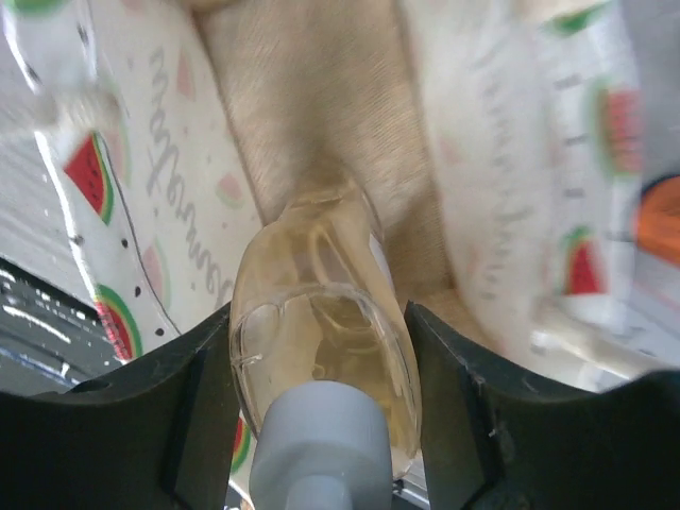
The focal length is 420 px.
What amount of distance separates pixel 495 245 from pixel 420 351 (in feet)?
0.33

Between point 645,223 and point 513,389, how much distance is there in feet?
0.90

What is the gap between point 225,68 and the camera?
0.805 feet

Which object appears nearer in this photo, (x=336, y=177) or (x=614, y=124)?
(x=614, y=124)

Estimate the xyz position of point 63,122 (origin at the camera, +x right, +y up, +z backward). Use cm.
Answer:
(-8.0, 4.0, -12.1)

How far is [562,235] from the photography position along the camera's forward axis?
149 mm

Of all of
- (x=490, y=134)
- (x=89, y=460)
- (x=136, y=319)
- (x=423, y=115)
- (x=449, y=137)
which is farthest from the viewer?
(x=423, y=115)

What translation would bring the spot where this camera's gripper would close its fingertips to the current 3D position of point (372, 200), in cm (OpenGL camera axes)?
(2.7, 5.7, -12.5)

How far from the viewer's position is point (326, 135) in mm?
261

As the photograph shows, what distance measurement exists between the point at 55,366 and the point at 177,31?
268 millimetres

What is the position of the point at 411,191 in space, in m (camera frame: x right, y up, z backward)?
(0.051, 0.045, -0.276)

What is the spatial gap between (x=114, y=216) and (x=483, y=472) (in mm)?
137

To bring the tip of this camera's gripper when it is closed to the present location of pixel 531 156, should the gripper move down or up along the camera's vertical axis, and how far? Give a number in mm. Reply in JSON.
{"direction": "up", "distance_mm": 57}

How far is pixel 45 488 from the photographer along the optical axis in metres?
0.05

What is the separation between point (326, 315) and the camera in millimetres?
129

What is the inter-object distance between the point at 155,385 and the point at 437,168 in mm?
216

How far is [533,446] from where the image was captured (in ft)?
0.18

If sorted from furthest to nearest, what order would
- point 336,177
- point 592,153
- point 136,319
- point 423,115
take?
point 336,177 > point 423,115 > point 136,319 > point 592,153

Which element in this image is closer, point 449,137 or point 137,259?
point 137,259

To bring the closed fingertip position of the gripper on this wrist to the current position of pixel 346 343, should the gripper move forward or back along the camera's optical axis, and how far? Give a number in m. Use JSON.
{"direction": "back", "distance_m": 0.024}

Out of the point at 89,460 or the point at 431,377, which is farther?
the point at 431,377

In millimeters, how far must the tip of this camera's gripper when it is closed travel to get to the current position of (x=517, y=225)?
91

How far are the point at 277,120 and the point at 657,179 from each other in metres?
0.26

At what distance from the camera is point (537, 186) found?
16.0 cm

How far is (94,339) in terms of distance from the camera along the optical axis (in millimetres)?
315

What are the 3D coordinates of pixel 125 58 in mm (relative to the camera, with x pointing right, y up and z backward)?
(-78, 75, -154)

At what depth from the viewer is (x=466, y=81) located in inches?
7.10
